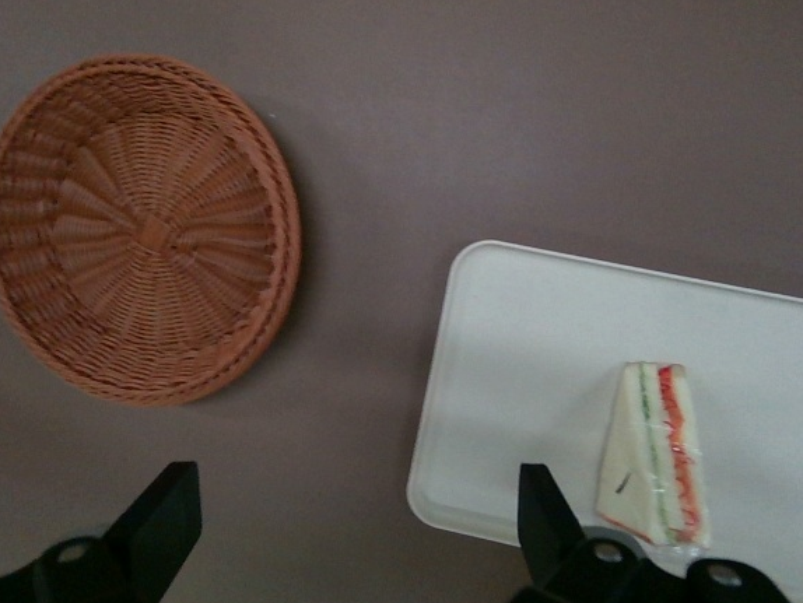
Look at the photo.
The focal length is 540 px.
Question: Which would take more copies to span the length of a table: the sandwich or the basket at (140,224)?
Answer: the sandwich

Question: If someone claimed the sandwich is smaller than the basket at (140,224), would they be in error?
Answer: no

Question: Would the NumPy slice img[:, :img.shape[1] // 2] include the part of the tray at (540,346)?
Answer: no

